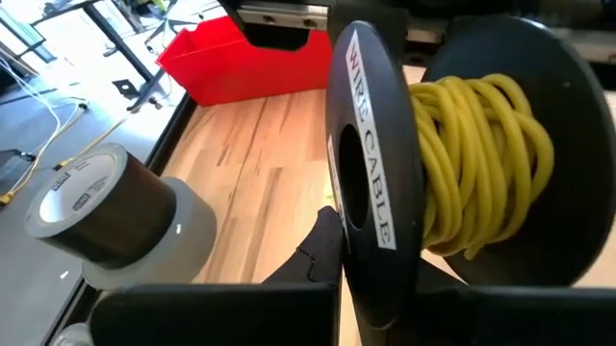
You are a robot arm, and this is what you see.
Does the black spool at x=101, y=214 measure wider than 0.06 m?
Answer:
yes
In which horizontal direction must the black spool be translated to be centred in the frame?
Answer:
right
Looking at this image, is the black spool placed to the right or the left of the labelled flange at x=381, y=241?
Answer:
left
Measured against the labelled flange, does the red bin at x=227, y=71 sit left or right in the frame?
Answer:
left
Taking the labelled flange as the reference, is the black spool farther or closer from the camera's point of view?
Answer:
farther
Which vertical direction in the image is the red bin at x=227, y=71 from the black spool? Answer up or down.
Answer:
up
